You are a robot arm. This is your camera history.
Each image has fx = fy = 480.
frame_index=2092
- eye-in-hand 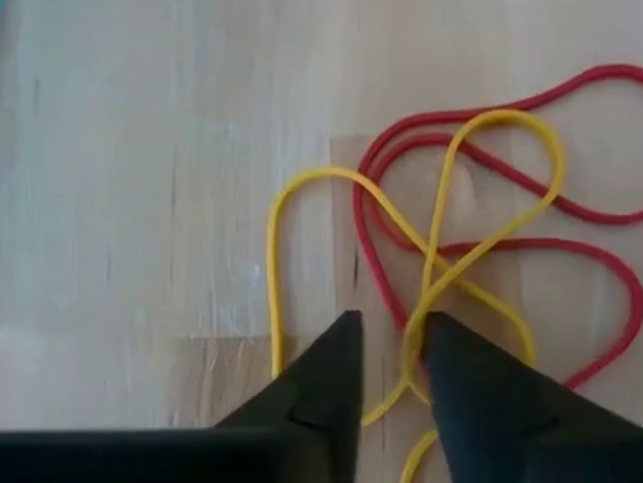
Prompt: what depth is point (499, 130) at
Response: 11.1 cm

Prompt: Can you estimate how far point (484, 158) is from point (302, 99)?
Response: 4.7 cm

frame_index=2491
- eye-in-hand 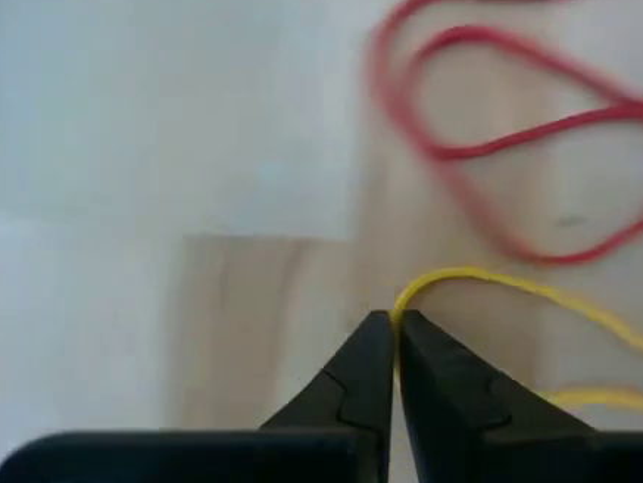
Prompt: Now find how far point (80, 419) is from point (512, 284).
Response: 8.9 cm

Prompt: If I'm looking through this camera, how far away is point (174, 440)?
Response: 3.5 cm

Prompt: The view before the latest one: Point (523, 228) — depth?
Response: 10.7 cm

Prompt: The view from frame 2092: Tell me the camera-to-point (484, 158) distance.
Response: 11.0 cm

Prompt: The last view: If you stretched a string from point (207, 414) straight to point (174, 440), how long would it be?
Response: 6.5 cm

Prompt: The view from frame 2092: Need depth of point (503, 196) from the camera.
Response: 10.9 cm

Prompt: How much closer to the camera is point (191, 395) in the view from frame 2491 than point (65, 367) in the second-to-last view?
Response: 2.9 cm

